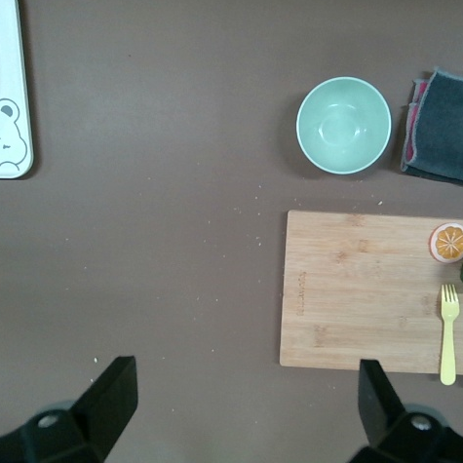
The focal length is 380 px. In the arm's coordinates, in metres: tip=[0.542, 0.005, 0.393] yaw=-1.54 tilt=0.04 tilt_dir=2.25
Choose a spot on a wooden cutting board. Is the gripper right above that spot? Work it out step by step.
Wooden cutting board: pixel (371, 298)
Where the gripper would land: (274, 234)
Offset right in the image: about 0.142 m
Offset up in the image: about -0.095 m
Image right, in the arm's axes = (cos(yaw), sin(yaw)) = (cos(-1.54), sin(-1.54)) = (0.031, -1.000)
Image up, in the arm's axes = (-sin(yaw), cos(yaw)) = (1.000, 0.031)
Move = offset right * image right + offset up * image up = 0.142 * (0.031, -1.000) + (-0.095) * (1.000, 0.031) = (-0.091, -0.145) m
Goal = tip + move = (0.542, 0.005) + (-0.091, -0.145) = (0.451, -0.140) m
Distance to move = sqrt((-0.091)^2 + (-0.145)^2) = 0.171 m
Lined up (within 0.02 m)? 0.171 >= 0.02, so no
